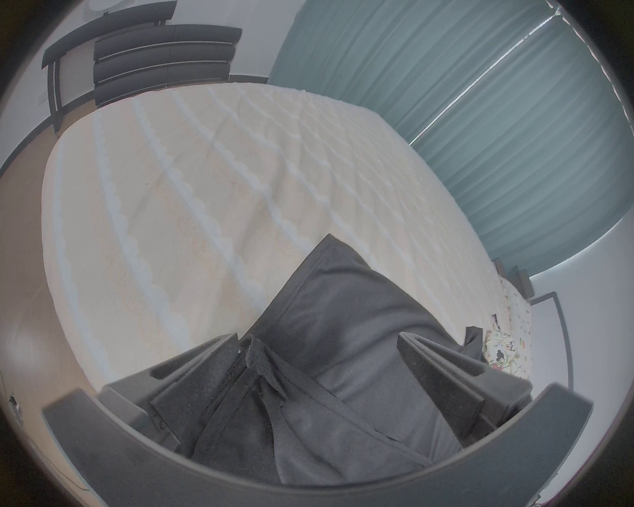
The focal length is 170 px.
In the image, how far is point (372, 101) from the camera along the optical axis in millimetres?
1053

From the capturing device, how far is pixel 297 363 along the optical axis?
0.437 ft

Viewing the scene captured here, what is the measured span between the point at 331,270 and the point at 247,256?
0.293 feet

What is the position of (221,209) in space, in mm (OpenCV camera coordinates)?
(-100, -48, 165)

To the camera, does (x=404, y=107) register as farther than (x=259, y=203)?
Yes

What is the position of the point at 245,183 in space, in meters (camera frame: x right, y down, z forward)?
(-0.086, -0.086, 0.192)

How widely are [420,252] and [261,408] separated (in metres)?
0.368

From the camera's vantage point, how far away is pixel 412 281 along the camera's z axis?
0.894 feet

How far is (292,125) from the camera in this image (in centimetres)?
30.7

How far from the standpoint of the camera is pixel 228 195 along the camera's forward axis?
17.6 cm

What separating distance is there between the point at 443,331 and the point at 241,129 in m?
0.491

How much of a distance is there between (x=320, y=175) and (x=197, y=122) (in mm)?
223

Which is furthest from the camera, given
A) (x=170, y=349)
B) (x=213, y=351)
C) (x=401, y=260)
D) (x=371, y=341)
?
(x=401, y=260)

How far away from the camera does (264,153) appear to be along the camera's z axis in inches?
9.04

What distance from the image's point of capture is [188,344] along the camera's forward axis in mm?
106

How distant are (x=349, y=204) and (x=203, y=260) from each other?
0.222 metres

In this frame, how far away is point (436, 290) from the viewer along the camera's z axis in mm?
302

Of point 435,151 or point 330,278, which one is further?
point 435,151

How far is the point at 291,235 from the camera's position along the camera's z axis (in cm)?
19.5

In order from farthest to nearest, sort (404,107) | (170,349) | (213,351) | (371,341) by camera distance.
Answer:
(404,107) → (371,341) → (170,349) → (213,351)

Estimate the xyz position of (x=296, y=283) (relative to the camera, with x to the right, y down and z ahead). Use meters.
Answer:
(-0.019, 0.030, 0.171)

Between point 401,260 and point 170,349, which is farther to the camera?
point 401,260

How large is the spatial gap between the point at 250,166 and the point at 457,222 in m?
0.895
